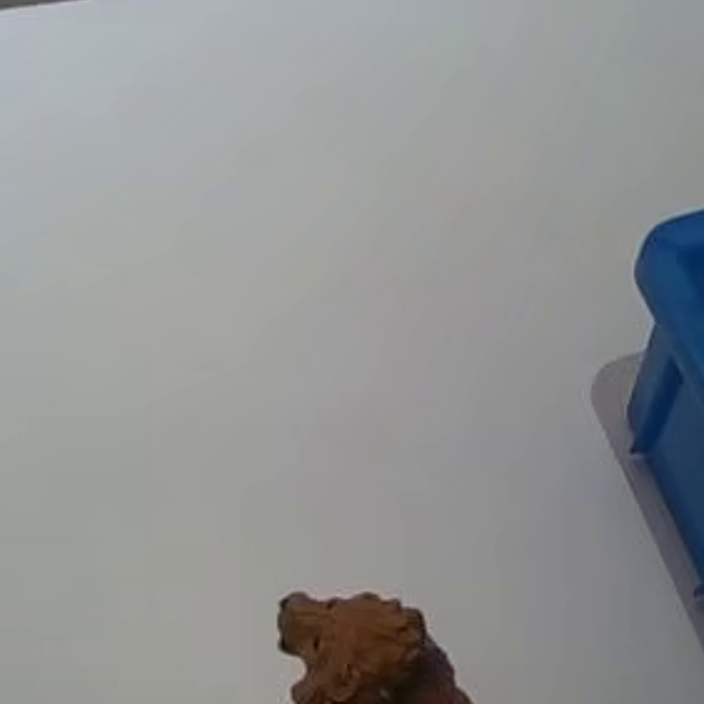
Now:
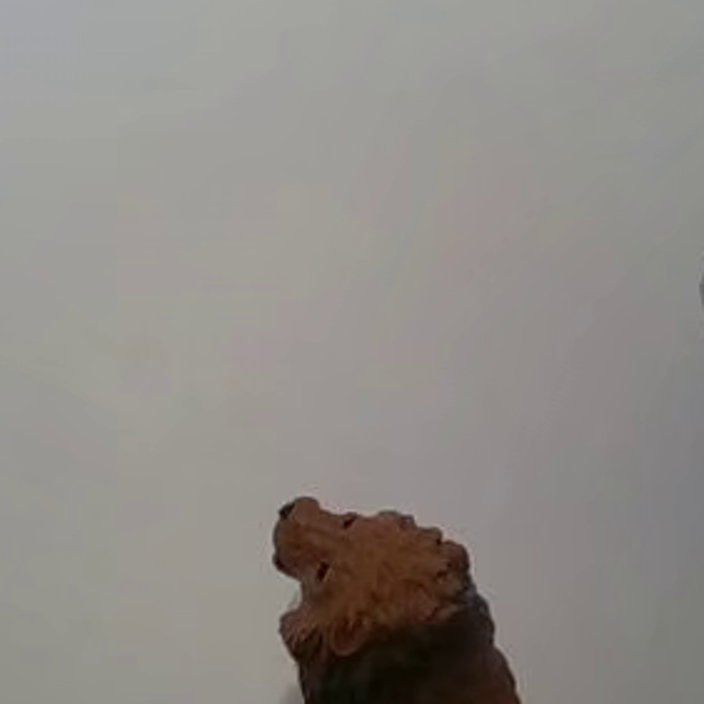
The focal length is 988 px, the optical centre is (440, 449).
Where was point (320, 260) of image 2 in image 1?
[285, 417]
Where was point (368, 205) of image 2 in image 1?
[317, 368]
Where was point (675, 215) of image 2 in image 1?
[562, 341]
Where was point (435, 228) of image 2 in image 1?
[373, 378]
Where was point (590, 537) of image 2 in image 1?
[530, 606]
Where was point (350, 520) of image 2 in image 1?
[332, 603]
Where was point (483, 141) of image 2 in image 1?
[401, 304]
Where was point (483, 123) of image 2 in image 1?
[400, 290]
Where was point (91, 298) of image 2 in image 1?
[104, 472]
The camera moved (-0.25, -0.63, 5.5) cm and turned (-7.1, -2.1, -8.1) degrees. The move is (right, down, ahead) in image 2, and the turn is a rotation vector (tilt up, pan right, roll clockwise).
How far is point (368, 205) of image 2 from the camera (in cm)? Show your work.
Same point in image 1: (317, 368)
Lens distortion: small
With the camera's turn undone = (317, 368) rotated by (7.1, 2.1, 8.1) degrees = (373, 229)
Shift in y = 229 - 205 = 24 px
Pixels from centre = 229 - 449 = -220 px
Depth = (focal length · move down - pixels from centre · move ahead) / shift = (988 · (-0.63) - (-220) · 5.5) / 24 = (-622.44 - (-1210)) / 24 = 587.56 / 24 = 24.5 cm
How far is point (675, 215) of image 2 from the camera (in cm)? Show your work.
Same point in image 1: (562, 341)
Lens distortion: small
With the camera's turn undone = (562, 341) rotated by (7.1, 2.1, 8.1) degrees = (625, 236)
Shift in x = 625 - 675 = -50 px
Pixels from centre = 625 - 440 = 185 px
Depth = (focal length · move right - pixels from centre · move ahead) / shift = (988 · (-0.25) - 185 · 5.5) / (-50) = (-247 - 1017.5) / (-50) = -1264.5 / (-50) = 25.3 cm
